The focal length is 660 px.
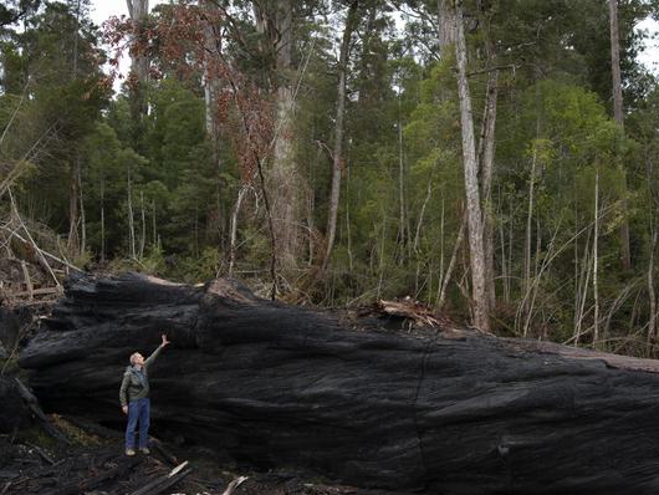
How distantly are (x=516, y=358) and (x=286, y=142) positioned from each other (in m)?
11.0

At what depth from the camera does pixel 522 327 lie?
50.8 feet

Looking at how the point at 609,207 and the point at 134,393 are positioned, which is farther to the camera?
the point at 609,207

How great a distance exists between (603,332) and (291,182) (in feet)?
28.3

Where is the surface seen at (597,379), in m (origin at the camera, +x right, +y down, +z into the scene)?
(2.88, 1.42, 7.03)

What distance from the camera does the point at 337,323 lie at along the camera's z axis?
8494mm

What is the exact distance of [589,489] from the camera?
674cm

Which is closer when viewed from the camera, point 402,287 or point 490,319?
point 490,319

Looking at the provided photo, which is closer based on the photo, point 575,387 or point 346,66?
point 575,387

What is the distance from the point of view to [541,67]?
57.1 feet

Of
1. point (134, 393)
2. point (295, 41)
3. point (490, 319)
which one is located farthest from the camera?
point (295, 41)

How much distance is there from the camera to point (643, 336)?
1724 cm

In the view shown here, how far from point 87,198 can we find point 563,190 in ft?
49.0

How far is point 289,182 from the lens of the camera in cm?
1590

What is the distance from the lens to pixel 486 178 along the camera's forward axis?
16424 mm

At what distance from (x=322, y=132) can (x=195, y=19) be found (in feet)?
38.7

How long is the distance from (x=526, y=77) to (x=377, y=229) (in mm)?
6047

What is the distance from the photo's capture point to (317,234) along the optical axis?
14354 mm

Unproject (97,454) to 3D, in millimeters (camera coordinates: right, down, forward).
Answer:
(-2968, 2652, 8477)

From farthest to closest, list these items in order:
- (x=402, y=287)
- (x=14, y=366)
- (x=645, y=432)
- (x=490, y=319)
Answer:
(x=402, y=287), (x=490, y=319), (x=14, y=366), (x=645, y=432)

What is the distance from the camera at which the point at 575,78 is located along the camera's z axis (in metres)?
19.5

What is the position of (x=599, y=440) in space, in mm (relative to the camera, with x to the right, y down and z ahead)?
(2824, 2019, 6814)

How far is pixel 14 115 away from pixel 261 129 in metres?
7.56
